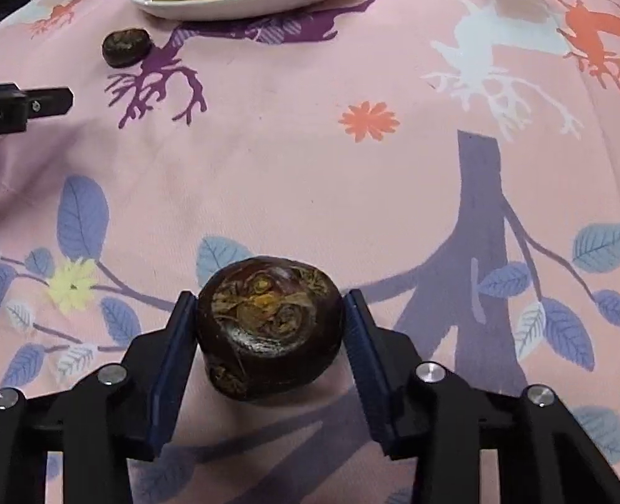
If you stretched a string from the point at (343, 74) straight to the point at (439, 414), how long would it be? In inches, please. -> Around 8.4 inches
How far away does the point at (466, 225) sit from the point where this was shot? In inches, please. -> Around 6.4 inches
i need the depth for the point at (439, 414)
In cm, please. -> Around 6.8 centimetres
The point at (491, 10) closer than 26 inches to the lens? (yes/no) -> Yes
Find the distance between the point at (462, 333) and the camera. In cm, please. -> Around 13.9 centimetres
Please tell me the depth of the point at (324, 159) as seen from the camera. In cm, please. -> Around 18.8 centimetres
